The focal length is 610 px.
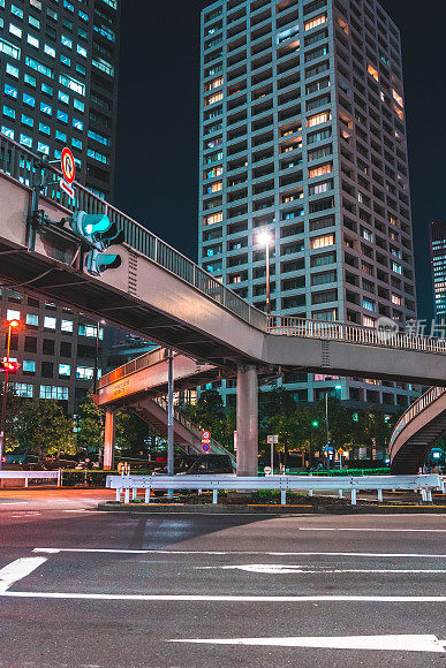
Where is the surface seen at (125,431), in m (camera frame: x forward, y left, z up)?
(69.19, 11.01, -10.99)

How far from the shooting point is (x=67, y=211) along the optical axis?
15923 mm

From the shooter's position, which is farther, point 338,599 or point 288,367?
point 288,367

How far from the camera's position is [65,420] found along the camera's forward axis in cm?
6147

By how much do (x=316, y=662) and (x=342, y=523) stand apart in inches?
469

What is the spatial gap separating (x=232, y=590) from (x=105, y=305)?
43.6 feet

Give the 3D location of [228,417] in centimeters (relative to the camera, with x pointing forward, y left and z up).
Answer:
(6632, -66, -912)

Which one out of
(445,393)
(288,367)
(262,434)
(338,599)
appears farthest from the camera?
(262,434)

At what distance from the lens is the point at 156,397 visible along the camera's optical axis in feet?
148

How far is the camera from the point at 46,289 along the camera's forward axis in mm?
17867

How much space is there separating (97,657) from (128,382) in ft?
124

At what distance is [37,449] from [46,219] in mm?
49308

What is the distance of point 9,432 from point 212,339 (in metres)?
41.4

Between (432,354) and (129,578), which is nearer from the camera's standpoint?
(129,578)

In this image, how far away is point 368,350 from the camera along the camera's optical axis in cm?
3095

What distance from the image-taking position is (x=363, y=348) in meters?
30.8

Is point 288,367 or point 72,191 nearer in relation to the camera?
point 72,191

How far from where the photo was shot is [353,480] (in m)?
21.1

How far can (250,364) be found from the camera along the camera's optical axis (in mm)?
28984

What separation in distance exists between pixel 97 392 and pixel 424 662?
47.1 m

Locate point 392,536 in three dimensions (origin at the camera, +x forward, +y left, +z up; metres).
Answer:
(13.38, -3.77, -4.50)

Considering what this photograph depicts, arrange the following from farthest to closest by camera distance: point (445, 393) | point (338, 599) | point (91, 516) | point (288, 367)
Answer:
point (445, 393)
point (288, 367)
point (91, 516)
point (338, 599)

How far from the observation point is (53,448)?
2307 inches
